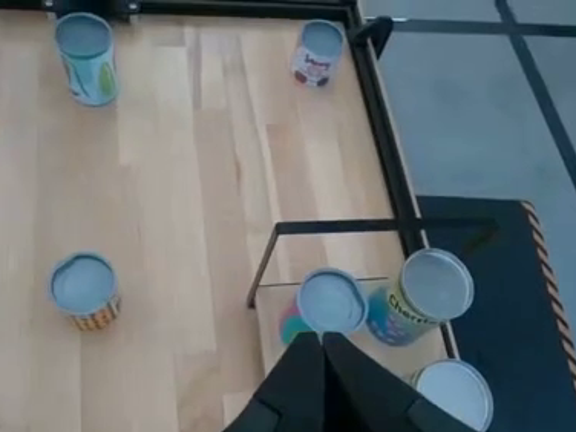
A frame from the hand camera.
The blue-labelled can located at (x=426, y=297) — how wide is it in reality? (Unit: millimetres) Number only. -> 59
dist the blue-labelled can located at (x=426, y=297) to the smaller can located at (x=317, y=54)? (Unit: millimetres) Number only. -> 384
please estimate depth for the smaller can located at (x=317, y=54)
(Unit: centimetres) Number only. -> 65.3
